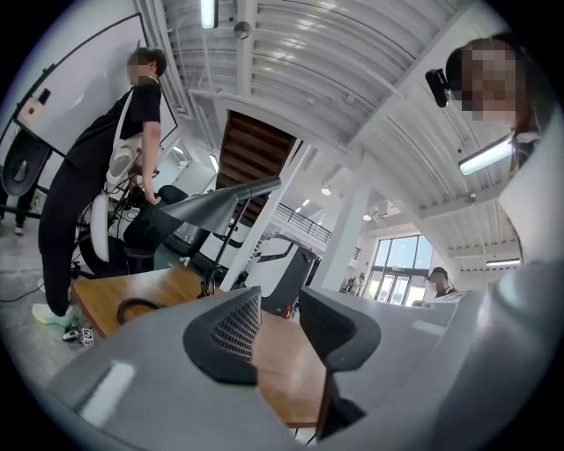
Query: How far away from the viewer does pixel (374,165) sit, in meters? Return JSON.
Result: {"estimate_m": 1.63}
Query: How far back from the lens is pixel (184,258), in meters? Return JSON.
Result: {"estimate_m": 1.41}
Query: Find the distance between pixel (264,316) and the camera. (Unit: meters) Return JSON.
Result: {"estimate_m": 0.62}
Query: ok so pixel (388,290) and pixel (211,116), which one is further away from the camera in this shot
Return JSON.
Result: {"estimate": "pixel (388,290)"}
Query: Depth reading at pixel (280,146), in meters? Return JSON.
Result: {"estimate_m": 2.07}
